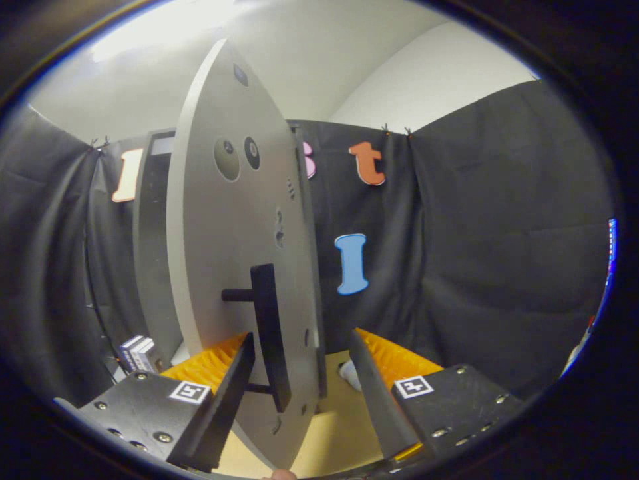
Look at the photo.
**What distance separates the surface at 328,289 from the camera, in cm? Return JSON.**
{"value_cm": 105.6}

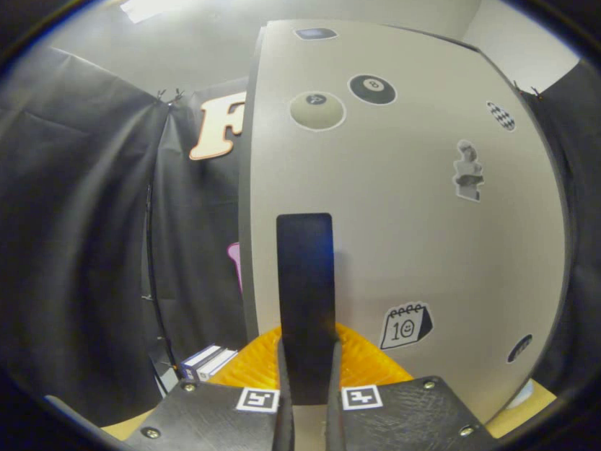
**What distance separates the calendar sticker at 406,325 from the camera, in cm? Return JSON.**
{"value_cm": 15.4}

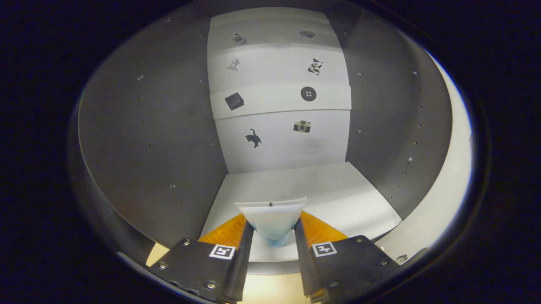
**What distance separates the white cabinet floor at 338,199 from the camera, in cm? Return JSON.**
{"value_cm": 23.9}

